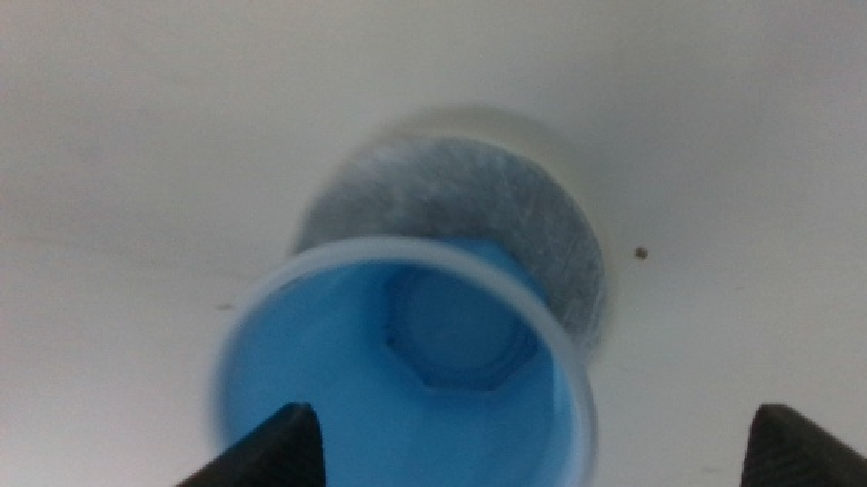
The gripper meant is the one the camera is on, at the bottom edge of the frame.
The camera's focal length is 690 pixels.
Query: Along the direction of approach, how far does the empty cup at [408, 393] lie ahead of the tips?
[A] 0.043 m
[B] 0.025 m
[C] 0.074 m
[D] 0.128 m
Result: C
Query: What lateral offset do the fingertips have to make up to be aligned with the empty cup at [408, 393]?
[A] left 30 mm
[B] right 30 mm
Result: A
